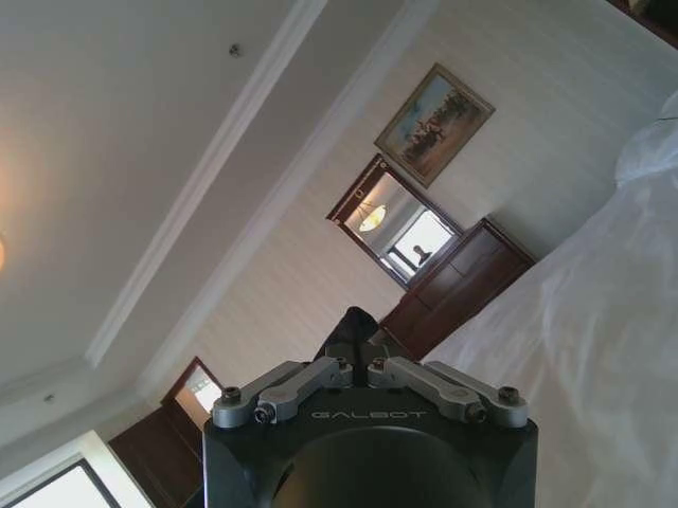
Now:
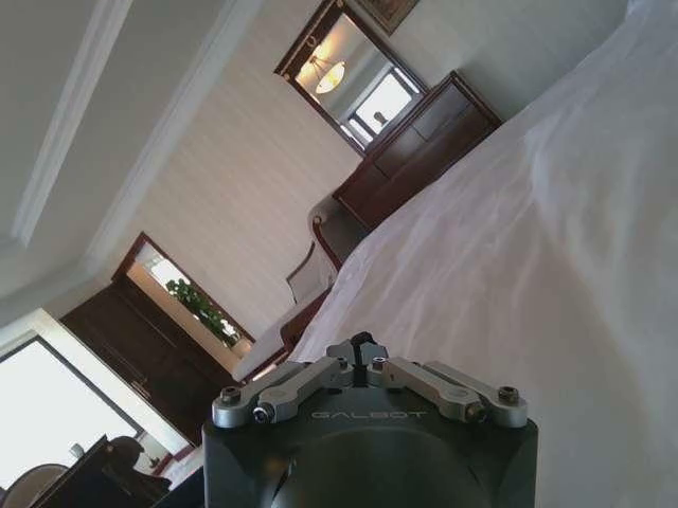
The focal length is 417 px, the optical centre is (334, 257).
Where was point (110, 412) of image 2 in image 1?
out of view
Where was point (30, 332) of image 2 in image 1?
[76, 456]
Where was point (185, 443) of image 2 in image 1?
out of view
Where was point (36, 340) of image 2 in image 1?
[80, 464]
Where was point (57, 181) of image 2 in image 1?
[134, 309]
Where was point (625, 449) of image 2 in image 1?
[577, 472]
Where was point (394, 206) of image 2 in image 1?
[437, 336]
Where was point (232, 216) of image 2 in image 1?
[281, 343]
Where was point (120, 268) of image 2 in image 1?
[170, 391]
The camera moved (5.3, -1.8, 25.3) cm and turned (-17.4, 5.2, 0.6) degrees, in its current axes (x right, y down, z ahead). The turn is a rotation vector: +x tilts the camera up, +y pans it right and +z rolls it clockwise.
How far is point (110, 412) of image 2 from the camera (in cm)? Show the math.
Same point in image 1: out of view, so can't triangulate
Depth by eye ≈ 487.8 cm
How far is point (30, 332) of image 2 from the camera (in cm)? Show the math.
Same point in image 1: (76, 456)
Lens distortion: small
With the camera's turn undone = (76, 456) rotated by (17.4, -5.2, -0.6) degrees = (50, 326)
Parallax in x = 50 − 30 = 20 px
Pixels from centre = 50 − 334 = -284 px
Depth = (focal length × move right − pixels from centre × move ahead) / parallax = (417 × 5.3 − (-284) × 25.3) / 20 = (2210.1 − (-7185.2)) / 20 = 9395.3 / 20 = 469.8 cm
